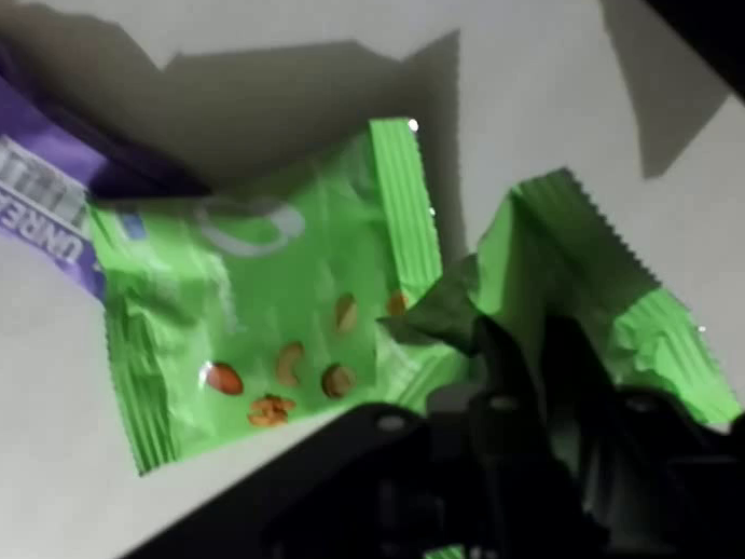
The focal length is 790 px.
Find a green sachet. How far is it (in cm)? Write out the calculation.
Pixel: (261, 271)
Opposite edges: (107, 330), (439, 256)
Span in the image = √((439 - 107)² + (330 - 256)²) = 340 px
Actual span ≈ 9.6 cm
Depth = focal length · actual span / span in the image = 790 · 9.6 / 340 = 22.3 cm
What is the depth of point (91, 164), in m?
0.215
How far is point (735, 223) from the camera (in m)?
0.244
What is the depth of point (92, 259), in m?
0.230
